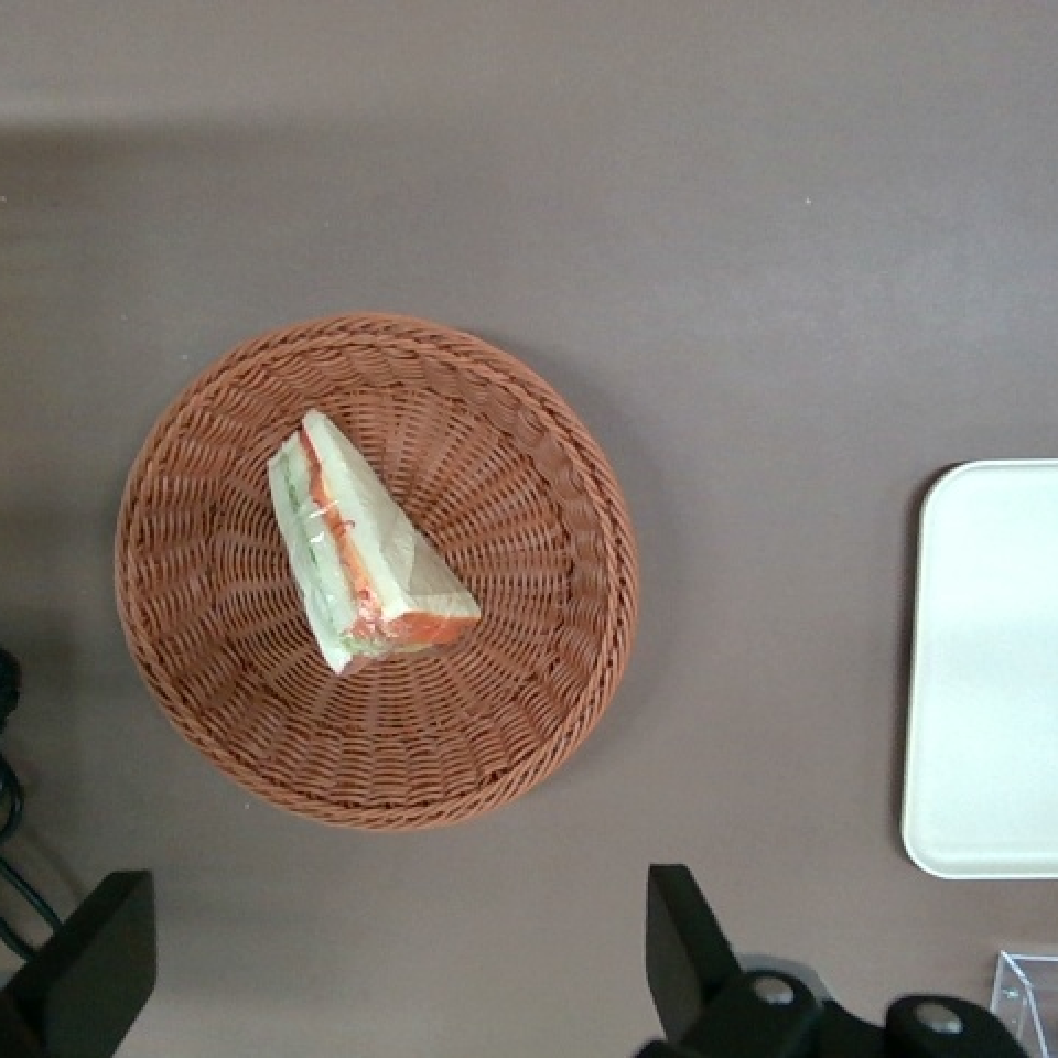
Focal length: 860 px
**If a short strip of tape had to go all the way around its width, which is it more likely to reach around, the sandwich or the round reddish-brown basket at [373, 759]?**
the sandwich

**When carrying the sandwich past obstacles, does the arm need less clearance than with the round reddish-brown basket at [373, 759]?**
yes

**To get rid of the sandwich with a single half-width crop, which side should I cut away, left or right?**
left

